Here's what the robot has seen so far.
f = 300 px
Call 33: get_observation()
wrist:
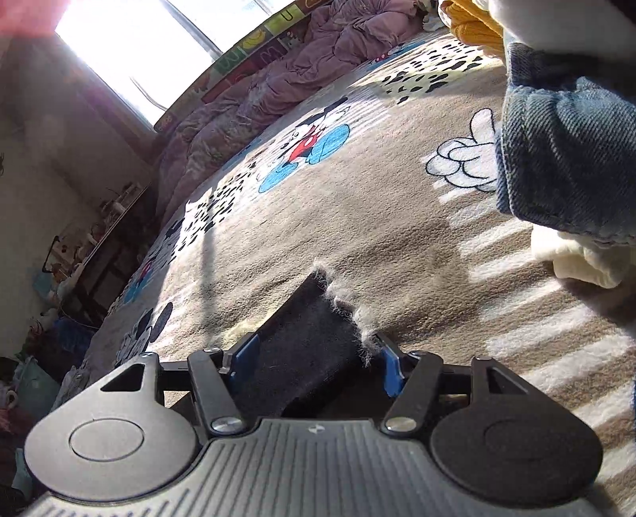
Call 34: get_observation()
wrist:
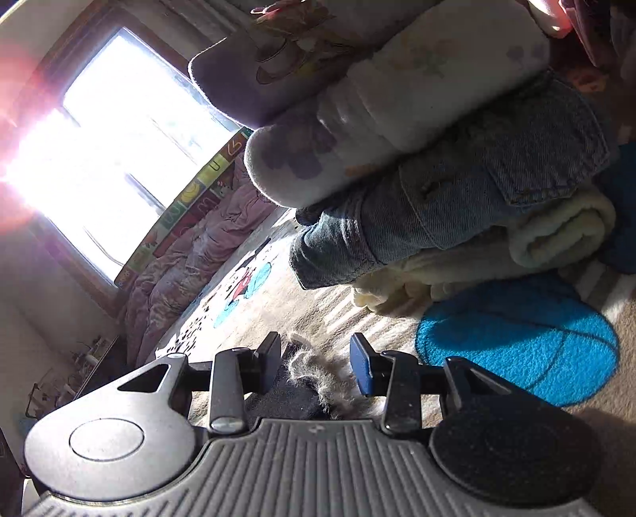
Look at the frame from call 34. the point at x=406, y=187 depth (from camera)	15 cm
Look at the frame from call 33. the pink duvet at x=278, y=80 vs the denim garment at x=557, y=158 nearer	The denim garment
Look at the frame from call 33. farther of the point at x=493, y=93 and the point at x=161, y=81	The point at x=161, y=81
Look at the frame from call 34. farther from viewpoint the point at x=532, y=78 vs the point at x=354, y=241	The point at x=354, y=241
